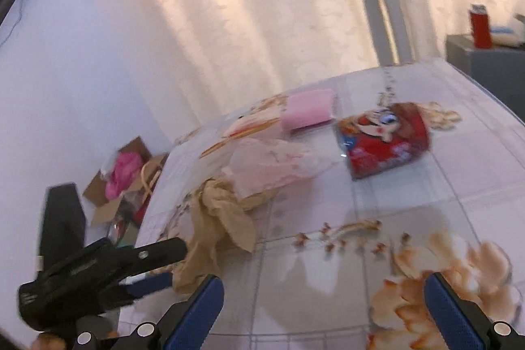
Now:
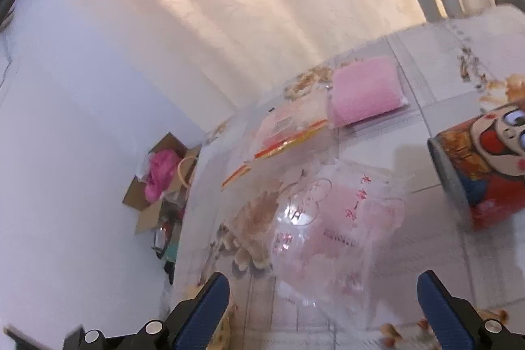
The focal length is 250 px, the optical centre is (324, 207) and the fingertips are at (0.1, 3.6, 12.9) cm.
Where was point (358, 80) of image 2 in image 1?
[302, 101]
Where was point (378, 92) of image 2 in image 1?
[315, 109]
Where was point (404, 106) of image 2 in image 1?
[332, 119]
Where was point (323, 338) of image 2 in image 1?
[257, 247]
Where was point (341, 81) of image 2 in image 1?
[293, 103]
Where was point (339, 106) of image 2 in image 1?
[288, 118]
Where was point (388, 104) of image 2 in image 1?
[321, 117]
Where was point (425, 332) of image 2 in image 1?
[324, 234]
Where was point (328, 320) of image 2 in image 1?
[260, 236]
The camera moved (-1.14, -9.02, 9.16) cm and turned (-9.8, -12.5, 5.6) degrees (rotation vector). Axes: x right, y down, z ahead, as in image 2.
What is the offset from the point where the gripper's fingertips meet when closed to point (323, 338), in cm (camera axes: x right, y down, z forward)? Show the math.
Same point in image 1: (257, 247)
Lens distortion: too large to triangulate
Estimated depth ≈ 15.7 cm
Right of the camera ≈ 0.0 cm
Down from the camera ≈ 9.1 cm
From the fingertips = (right, down, depth) - fingertips = (0.0, 9.1, 15.7) - (0.1, 3.6, 12.9) = (-0.1, 5.5, 2.8) cm
Between the fingers? no
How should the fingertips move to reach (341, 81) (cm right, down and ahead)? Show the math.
Same point in image 1: (293, 103)
Lens distortion: significant, but it mostly cancels in the depth
Corrected for the turn = (293, 103) rotated by (9.8, 12.5, -5.6) degrees = (334, 51)
Shift in y = 51 - 81 = -30 px
Pixels from centre = 51 - 207 = -156 px
Depth = (focal length × move down - pixels from centre × move ahead) / shift = (250 × (-9.02) - (-156) × 9.16) / (-30) = (-2255 - (-1428.96)) / (-30) = -826.04 / (-30) = 27.5 cm
Right of the camera ≈ 2.1 cm
Down from the camera ≈ -15.4 cm
From the fingertips = (right, down, depth) - fingertips = (2.1, -15.4, 27.5) - (0.1, 3.6, 12.9) = (2.0, -19.0, 14.6) cm
Between the fingers? no
